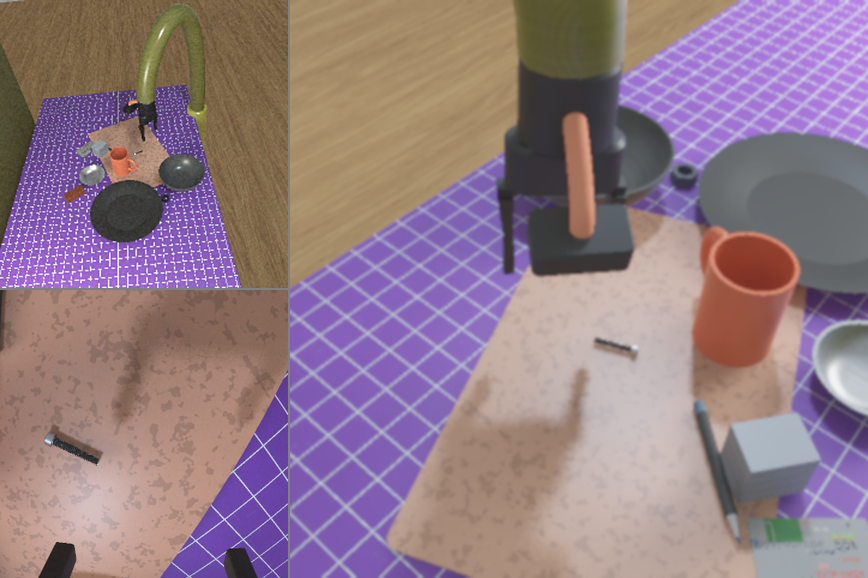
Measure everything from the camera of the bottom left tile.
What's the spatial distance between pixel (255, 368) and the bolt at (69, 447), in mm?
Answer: 129 mm
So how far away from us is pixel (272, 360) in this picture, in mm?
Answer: 158 mm
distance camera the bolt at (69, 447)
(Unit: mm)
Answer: 168 mm
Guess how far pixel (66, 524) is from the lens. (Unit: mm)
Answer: 190 mm
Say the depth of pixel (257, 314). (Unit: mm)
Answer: 151 mm
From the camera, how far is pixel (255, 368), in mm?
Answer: 160 mm
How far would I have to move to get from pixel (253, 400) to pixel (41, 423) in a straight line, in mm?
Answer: 139 mm
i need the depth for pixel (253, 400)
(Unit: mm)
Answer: 165 mm
